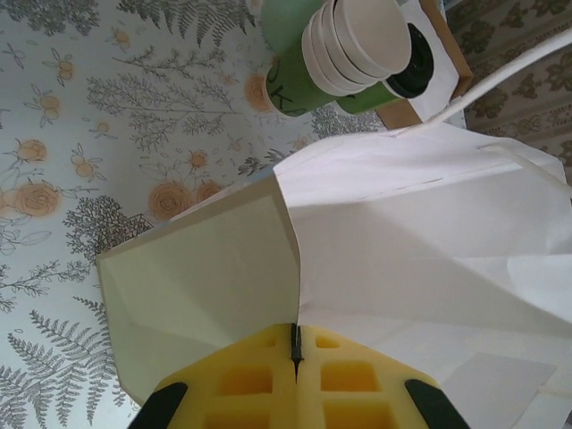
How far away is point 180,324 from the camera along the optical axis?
0.17 m

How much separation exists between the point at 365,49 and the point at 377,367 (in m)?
0.29

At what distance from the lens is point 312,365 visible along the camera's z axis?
7.0cm

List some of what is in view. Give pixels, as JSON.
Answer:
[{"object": "round black plastic lid", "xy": [416, 60]}]

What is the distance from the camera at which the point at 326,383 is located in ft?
0.23

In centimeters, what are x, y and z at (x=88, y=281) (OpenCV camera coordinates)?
(-16.8, 5.6, 29.0)

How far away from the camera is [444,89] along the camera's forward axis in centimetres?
58.4

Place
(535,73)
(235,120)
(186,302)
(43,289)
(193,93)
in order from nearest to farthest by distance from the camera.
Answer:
(186,302) < (43,289) < (193,93) < (235,120) < (535,73)

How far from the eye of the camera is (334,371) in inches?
2.80

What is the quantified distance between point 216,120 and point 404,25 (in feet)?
0.69

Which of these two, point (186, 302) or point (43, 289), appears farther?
point (43, 289)

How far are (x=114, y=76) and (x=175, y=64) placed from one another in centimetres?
6.3

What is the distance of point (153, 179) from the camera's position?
332 millimetres

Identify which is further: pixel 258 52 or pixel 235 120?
pixel 258 52

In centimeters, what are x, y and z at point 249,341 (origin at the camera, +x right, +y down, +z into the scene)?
(-0.9, 2.9, 8.1)

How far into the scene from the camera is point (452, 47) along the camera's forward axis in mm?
603

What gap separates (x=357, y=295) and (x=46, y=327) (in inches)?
10.04

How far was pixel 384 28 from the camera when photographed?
32.4cm
